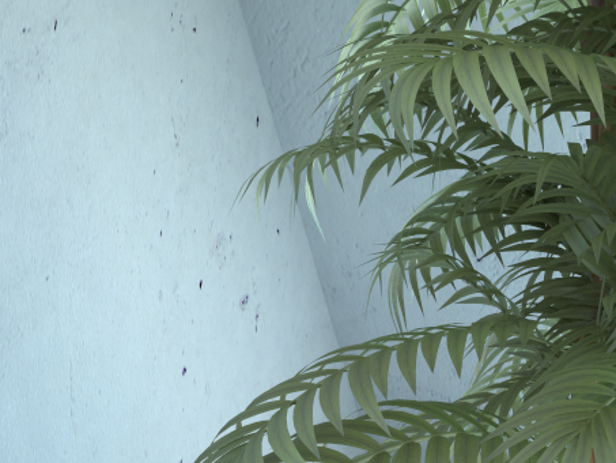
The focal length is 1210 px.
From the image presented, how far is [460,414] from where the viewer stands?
981mm

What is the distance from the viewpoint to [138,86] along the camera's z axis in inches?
84.1

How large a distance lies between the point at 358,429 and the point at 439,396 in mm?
1992

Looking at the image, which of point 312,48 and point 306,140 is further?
point 306,140

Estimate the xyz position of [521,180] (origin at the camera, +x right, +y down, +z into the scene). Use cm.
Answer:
(18, -4, 103)

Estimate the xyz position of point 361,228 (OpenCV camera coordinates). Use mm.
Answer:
(117, -8, 2657)

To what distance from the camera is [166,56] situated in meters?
2.21

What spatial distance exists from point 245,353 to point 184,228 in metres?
0.36

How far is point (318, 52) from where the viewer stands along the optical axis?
2406 millimetres

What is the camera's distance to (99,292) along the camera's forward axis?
6.85ft

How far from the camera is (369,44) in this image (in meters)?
1.17

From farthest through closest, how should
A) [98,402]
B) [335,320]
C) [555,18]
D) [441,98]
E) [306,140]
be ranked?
[335,320] → [306,140] → [98,402] → [555,18] → [441,98]

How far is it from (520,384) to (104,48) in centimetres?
114

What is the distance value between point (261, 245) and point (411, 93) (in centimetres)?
180

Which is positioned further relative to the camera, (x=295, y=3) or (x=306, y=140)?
(x=306, y=140)

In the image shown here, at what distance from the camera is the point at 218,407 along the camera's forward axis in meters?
2.46

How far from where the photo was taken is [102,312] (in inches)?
82.6

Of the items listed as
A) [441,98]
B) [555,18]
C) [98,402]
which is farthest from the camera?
[98,402]

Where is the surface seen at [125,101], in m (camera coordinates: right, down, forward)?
(-0.31, -0.22, 2.11)

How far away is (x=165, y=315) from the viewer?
227 centimetres

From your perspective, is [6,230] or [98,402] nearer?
[6,230]

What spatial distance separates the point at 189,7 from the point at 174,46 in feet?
0.29

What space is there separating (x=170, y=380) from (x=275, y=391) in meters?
1.39
